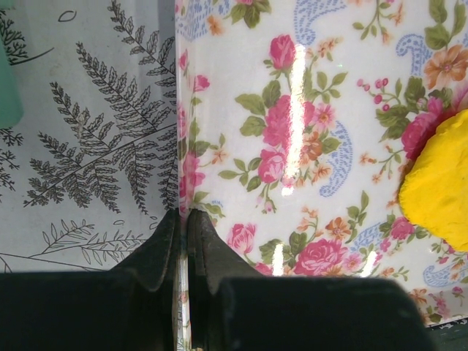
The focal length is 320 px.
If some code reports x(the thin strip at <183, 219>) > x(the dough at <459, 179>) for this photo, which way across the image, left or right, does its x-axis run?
Left
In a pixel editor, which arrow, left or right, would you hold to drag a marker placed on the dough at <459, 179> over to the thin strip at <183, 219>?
Left
